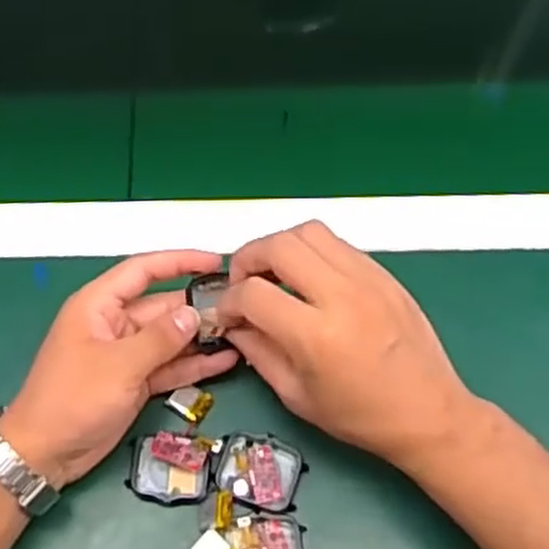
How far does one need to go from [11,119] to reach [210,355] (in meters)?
0.246

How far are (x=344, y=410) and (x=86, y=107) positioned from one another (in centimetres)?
33.8

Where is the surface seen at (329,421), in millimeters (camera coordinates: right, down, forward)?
(26, 71, 382)

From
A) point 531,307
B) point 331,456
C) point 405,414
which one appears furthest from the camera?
point 531,307

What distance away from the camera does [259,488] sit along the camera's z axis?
418 millimetres

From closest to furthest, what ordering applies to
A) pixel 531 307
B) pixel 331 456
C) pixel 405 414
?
pixel 405 414
pixel 331 456
pixel 531 307

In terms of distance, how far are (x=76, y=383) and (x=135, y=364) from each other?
0.104ft

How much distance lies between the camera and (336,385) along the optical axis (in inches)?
14.30

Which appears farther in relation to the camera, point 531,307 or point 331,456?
point 531,307

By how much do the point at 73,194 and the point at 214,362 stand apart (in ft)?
0.641

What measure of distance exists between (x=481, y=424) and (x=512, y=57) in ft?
2.221

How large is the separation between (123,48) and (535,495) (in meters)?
0.645

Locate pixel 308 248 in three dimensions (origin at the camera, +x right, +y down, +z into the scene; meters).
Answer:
(0.015, -0.012, 0.378)

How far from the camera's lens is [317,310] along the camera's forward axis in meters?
0.363

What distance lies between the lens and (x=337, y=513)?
42.3 cm

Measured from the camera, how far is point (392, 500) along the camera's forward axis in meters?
0.426

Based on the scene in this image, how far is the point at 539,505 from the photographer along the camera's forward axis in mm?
359

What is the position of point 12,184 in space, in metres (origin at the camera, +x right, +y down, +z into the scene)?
(-0.186, -0.064, 0.524)

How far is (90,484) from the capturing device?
1.385ft

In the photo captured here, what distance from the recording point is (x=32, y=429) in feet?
1.200

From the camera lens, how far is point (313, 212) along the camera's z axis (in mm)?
559
